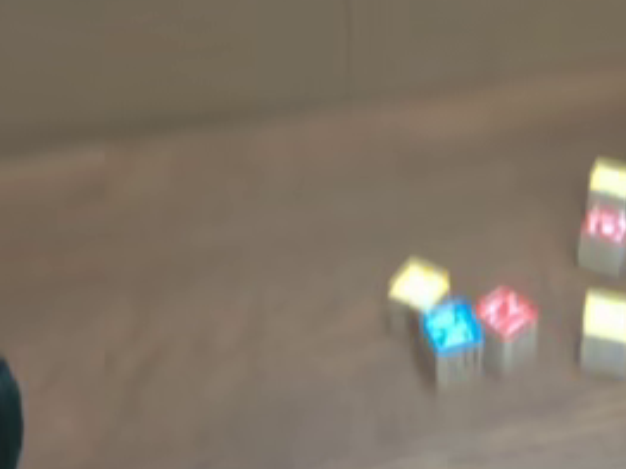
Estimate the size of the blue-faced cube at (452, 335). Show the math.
Real span: about 4.7 cm
Endpoints: (443, 302), (465, 380)
Span in the image = sqrt((465 - 443)^2 + (380 - 302)^2) = 81 px
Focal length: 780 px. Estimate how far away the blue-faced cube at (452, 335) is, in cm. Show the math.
Distance = focal length * real span / span in the image = 780 * 4.7 / 81 = 45.3 cm
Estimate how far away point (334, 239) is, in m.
0.576
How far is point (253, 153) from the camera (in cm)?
66.7
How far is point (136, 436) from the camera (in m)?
0.433
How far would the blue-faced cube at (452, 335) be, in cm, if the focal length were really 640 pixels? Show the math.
Distance = focal length * real span / span in the image = 640 * 4.7 / 81 = 37.1 cm
